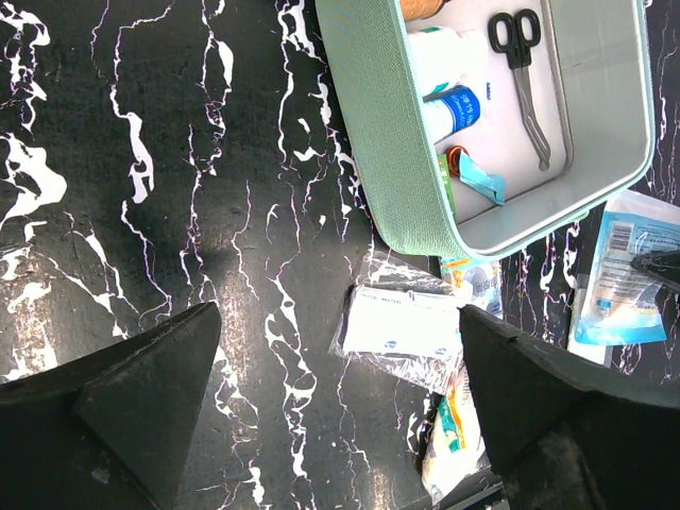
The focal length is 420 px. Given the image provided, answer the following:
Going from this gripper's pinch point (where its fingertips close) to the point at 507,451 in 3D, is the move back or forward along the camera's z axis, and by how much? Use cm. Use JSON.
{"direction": "back", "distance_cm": 4.3}

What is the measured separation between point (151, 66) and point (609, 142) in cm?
38.9

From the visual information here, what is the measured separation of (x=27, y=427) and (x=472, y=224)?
32.4cm

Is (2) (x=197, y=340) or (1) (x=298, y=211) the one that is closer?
(2) (x=197, y=340)

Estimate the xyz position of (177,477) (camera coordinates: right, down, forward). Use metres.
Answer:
(-0.046, 0.061, 0.114)

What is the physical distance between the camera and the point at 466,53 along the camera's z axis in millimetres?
301

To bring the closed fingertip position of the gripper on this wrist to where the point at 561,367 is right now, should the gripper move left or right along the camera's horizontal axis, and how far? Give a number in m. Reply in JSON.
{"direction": "right", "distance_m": 0.049}

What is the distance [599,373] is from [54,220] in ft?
0.85

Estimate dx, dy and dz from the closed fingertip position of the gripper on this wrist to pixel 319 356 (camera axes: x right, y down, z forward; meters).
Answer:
(-0.015, 0.054, 0.163)

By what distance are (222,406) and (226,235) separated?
0.381 ft

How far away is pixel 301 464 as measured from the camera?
0.31 m

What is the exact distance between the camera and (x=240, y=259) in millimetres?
278

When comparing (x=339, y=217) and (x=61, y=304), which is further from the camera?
(x=339, y=217)

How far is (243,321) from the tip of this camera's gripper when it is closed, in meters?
0.15

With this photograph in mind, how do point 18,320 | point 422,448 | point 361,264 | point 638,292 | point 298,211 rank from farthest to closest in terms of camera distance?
point 638,292, point 422,448, point 361,264, point 298,211, point 18,320

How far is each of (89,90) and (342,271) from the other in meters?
0.20

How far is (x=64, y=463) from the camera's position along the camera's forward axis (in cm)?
6.8

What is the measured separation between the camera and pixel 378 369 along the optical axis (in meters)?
0.34

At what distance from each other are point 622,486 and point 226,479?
0.28m

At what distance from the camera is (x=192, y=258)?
263 mm

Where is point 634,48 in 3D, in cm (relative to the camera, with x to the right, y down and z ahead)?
(24.5, -17.6, 34.2)

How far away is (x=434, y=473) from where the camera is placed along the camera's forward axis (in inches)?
14.28

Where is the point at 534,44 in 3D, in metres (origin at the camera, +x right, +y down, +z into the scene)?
(0.178, -0.198, 0.378)

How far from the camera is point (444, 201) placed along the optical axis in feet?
0.81

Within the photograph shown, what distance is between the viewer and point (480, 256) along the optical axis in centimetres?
26.2

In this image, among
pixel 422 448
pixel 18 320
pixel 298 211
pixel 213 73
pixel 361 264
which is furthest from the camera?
pixel 422 448

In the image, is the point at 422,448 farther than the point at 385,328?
Yes
